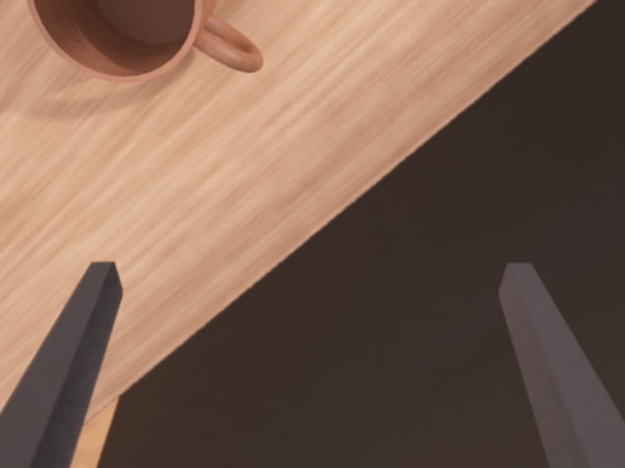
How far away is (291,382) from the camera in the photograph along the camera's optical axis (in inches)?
23.50

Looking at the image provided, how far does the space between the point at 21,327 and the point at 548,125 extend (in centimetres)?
51.0

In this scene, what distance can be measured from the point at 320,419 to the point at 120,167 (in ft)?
0.919

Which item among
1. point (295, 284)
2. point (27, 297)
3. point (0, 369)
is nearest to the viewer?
point (27, 297)

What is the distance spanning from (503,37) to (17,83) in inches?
12.21

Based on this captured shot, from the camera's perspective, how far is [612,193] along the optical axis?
457 mm

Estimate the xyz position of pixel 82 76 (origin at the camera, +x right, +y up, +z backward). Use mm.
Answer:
(-145, 100, -371)

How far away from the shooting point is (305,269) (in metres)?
0.754

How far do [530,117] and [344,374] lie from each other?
331 mm

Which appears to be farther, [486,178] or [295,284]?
[295,284]

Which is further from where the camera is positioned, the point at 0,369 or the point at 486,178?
the point at 486,178

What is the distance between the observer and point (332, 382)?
548 mm

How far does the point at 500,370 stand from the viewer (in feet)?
1.367

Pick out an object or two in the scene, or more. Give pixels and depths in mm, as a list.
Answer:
- mug [140,36]: 359 mm

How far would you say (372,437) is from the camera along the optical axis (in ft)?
1.514

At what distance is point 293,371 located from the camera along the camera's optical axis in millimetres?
608

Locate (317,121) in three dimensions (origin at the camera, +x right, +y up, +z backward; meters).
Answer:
(0.004, 0.076, -0.394)

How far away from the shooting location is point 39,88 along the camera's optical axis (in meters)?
0.373
